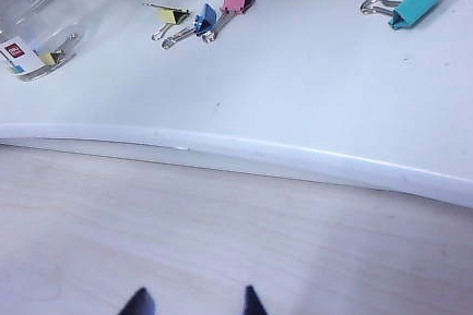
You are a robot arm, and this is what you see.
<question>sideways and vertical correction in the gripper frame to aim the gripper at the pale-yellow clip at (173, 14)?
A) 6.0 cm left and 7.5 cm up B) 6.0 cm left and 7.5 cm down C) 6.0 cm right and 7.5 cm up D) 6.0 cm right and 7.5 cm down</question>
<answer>B</answer>
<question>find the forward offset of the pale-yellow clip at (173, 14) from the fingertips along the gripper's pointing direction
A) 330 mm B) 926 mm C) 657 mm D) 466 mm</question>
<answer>A</answer>
